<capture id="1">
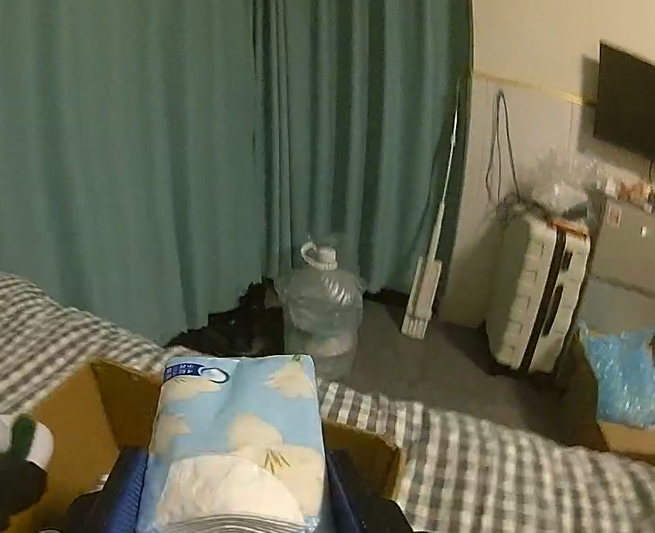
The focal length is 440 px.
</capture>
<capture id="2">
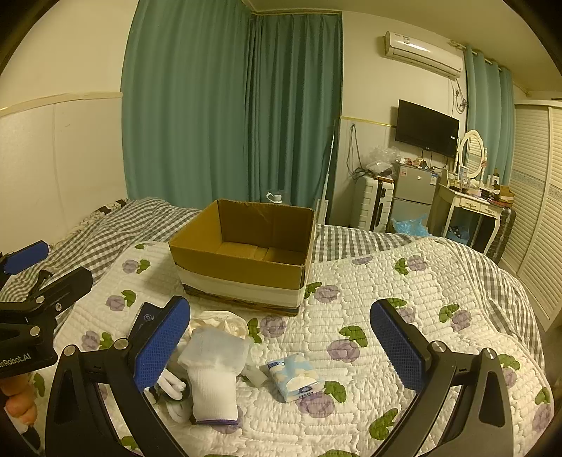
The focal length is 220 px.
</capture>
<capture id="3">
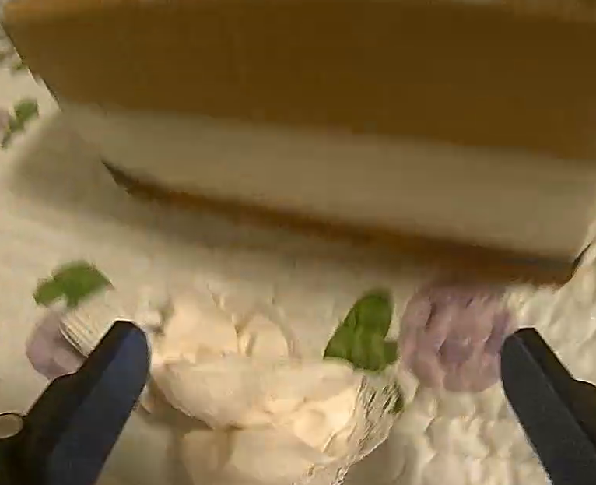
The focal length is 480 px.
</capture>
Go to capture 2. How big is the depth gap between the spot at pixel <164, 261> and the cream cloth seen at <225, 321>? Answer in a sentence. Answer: Relative to the cream cloth seen at <225, 321>, the spot at pixel <164, 261> is further back by 0.5 ft.
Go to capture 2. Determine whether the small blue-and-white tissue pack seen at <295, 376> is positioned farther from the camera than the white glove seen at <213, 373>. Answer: Yes
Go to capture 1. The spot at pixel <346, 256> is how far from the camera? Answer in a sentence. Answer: The camera's distance to the spot at pixel <346, 256> comes out to 6.9 ft.
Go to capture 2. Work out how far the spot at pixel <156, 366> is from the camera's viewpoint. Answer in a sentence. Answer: The spot at pixel <156, 366> lies at roughly 0.2 ft from the camera.
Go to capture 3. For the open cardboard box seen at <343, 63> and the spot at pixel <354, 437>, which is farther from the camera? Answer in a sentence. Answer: From the camera's viewpoint, the farther of the open cardboard box seen at <343, 63> and the spot at pixel <354, 437> is the spot at pixel <354, 437>.
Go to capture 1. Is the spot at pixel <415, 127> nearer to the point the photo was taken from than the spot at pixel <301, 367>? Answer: No
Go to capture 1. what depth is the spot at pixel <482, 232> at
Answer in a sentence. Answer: The photo places the spot at pixel <482, 232> at a depth of 6.2 ft.
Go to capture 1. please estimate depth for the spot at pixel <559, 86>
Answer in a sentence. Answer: The camera is separated from the spot at pixel <559, 86> by 5.2 ft.
